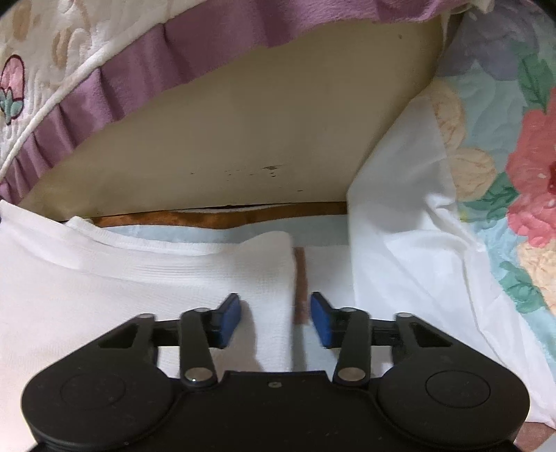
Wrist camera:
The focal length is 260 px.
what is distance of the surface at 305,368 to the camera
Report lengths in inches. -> It's 5.6 in away.
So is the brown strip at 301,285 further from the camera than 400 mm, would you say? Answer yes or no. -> no
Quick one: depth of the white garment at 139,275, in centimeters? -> Close to 19.9 cm.
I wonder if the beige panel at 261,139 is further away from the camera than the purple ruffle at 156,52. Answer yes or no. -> yes
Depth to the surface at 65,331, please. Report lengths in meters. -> It's roughly 0.157 m from the lens.
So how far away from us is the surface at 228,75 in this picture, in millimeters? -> Roughly 140 mm from the viewpoint.
